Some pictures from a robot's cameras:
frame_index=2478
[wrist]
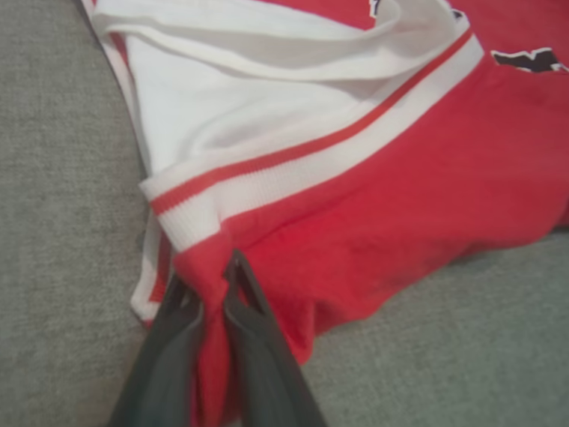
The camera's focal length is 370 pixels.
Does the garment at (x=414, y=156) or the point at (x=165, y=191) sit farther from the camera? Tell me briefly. I'd go with the garment at (x=414, y=156).
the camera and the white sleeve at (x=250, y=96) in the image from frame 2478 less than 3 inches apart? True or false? False
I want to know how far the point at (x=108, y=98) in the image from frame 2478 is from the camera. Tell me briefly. Approximately 4.4 inches.
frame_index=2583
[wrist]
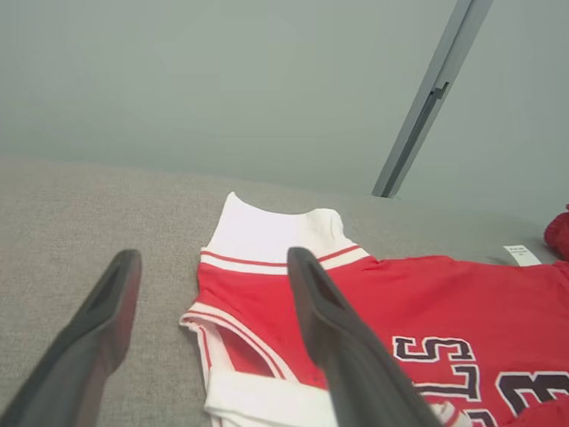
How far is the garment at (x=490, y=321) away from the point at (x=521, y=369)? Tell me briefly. Estimated: 1.8 inches.
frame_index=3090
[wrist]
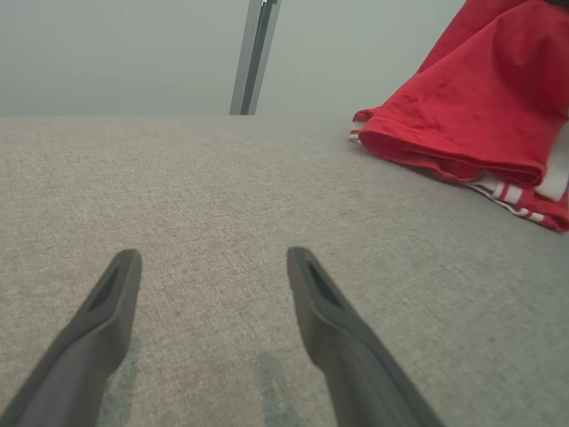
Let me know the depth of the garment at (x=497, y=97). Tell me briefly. The depth is 12.8 inches.
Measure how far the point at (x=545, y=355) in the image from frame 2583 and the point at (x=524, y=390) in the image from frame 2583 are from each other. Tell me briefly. Around 2.2 inches, point to point.
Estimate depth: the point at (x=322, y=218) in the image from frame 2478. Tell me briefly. Depth: 4.7 inches.
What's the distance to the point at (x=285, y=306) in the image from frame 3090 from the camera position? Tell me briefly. Somewhere near 5.9 inches.
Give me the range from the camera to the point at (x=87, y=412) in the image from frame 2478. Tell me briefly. Maybe 2.9 inches.
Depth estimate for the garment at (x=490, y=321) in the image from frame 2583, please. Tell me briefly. Close to 12.9 inches.
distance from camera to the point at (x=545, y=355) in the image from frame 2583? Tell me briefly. It's 12.4 inches away.
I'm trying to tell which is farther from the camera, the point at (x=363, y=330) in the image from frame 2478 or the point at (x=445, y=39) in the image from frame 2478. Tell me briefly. It's the point at (x=445, y=39) in the image from frame 2478.
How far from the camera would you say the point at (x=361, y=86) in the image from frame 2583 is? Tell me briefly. Looks like 30.2 inches.
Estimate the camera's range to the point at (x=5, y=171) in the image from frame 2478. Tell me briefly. I'd estimate 3.4 inches.
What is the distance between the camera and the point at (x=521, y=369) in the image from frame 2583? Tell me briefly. Looks like 11.4 inches.
